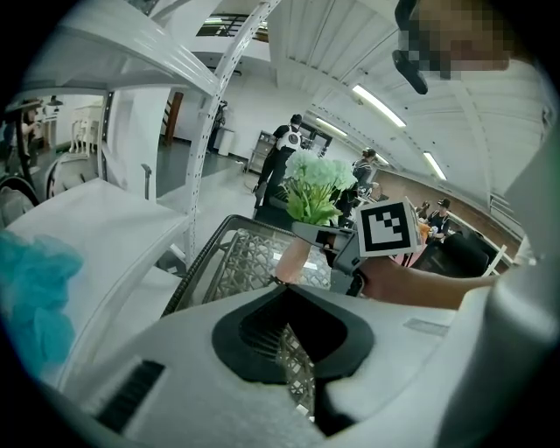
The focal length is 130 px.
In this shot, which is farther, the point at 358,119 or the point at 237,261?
the point at 358,119

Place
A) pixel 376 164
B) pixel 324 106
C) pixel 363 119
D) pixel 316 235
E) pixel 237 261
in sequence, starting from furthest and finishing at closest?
pixel 376 164, pixel 324 106, pixel 363 119, pixel 237 261, pixel 316 235

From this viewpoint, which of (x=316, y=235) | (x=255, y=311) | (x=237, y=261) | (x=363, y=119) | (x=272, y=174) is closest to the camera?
(x=255, y=311)

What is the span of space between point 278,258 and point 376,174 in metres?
5.97

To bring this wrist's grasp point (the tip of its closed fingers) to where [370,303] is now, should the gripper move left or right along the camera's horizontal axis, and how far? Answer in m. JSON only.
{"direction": "right", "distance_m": 0.044}

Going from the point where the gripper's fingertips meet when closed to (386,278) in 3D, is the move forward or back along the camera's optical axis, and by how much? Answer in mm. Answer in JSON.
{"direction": "forward", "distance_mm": 39}

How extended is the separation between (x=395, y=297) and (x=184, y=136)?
5.12 m

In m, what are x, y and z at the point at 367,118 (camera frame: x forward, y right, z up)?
(2.692, 2.290, 2.818)

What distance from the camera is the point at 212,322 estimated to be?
5.1cm

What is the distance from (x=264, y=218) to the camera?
946 millimetres

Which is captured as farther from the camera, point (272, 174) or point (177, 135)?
point (177, 135)

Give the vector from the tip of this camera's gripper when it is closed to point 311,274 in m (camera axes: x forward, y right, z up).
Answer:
(0.247, 0.072, -0.098)

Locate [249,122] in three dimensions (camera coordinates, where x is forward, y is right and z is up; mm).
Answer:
(3208, -982, 2832)

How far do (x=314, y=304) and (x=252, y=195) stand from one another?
246.8 cm

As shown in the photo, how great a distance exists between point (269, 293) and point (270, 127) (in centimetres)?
429.6

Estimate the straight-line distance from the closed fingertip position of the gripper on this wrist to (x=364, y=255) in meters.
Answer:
0.09

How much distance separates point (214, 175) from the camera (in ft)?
5.92

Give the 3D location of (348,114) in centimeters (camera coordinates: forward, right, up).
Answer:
(304.1, 191.7, 319.1)

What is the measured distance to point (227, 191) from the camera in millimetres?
2107

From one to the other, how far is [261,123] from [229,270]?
166.13 inches

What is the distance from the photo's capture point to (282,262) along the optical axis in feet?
0.96

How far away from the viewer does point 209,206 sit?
4.968 ft

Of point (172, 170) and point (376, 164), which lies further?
point (376, 164)

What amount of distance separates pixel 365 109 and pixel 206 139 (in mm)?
3981

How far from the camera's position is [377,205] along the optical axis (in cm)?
13.7

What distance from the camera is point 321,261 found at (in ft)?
1.39

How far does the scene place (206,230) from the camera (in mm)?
1184
